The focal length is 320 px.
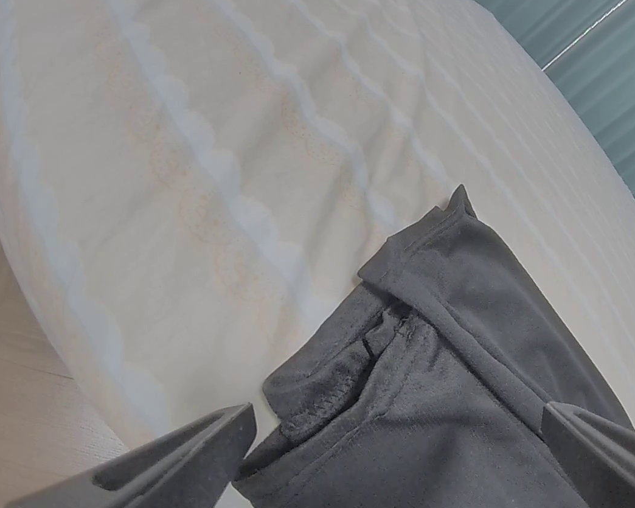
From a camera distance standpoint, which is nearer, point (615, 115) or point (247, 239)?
point (247, 239)

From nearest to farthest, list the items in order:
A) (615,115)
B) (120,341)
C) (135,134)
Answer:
(120,341)
(135,134)
(615,115)

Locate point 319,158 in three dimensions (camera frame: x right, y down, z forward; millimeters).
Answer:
(0, -53, 173)

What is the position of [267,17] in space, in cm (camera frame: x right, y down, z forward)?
(-4.7, -18.0, 21.4)

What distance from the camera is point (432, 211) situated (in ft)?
0.590

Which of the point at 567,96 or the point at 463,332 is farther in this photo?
the point at 567,96

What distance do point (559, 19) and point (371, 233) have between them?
1.676m

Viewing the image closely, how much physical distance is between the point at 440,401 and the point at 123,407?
12.0cm

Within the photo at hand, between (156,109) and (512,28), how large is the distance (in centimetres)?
172.9

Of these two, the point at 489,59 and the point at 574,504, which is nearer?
the point at 574,504

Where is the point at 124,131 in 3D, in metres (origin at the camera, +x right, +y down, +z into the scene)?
(-0.089, -0.054, 0.132)

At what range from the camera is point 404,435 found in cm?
10.9

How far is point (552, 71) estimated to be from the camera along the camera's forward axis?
3.579 feet

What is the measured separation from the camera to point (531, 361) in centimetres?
15.5

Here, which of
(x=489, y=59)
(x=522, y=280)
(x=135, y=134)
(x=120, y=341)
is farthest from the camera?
(x=489, y=59)

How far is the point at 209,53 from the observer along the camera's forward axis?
0.172 meters

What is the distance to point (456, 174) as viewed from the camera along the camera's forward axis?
22.9 centimetres

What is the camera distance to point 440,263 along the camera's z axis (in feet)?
0.530

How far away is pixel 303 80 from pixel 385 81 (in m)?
0.085

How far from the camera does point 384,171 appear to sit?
0.635 ft

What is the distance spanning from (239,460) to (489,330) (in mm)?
138

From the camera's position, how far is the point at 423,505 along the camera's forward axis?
0.099 m

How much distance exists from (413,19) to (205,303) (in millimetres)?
453
